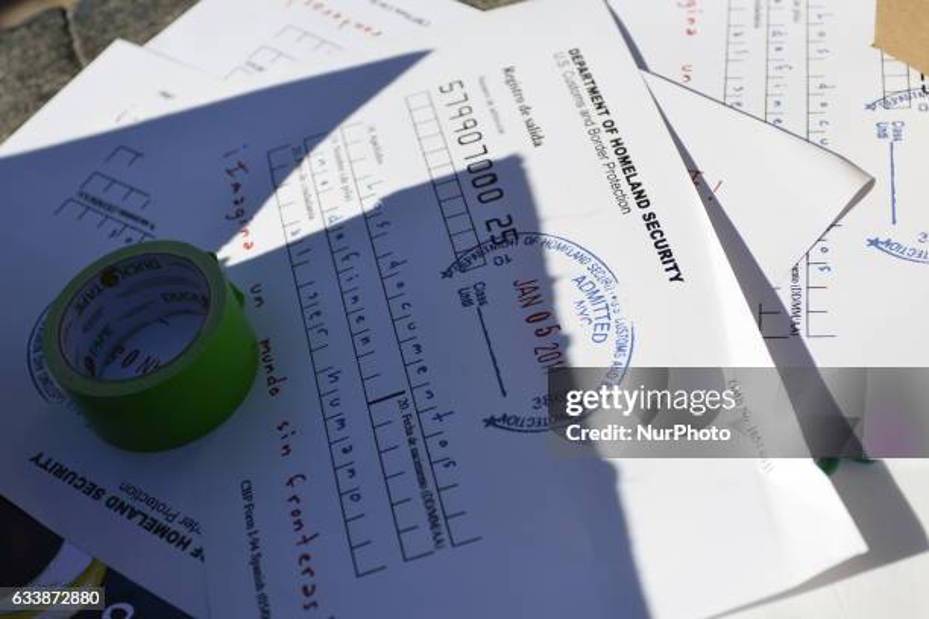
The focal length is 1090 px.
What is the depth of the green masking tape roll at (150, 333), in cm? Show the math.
Edge pixels: (40, 348), (259, 348)
True span ≈ 14.6 cm
Apparent span = 259 − 40 = 219 px
Distance from the camera = focal length × true span / apparent span = 1090 × 14.6 / 219 = 72.7 cm
